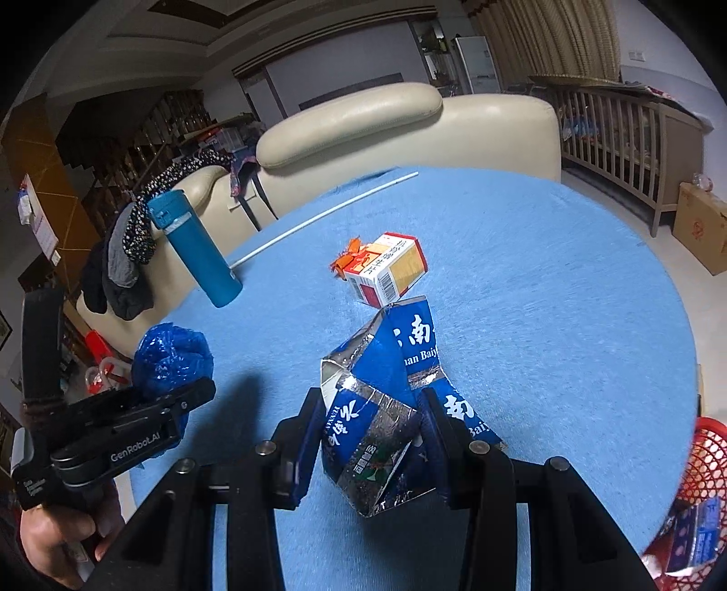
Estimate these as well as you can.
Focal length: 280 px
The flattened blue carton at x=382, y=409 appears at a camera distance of 0.105 meters.
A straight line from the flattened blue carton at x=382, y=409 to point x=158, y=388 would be 0.166 meters long.
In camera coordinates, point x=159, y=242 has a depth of 0.800 meters.
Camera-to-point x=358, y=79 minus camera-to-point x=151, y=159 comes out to 0.905 meters.
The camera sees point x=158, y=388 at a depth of 0.157 meters.
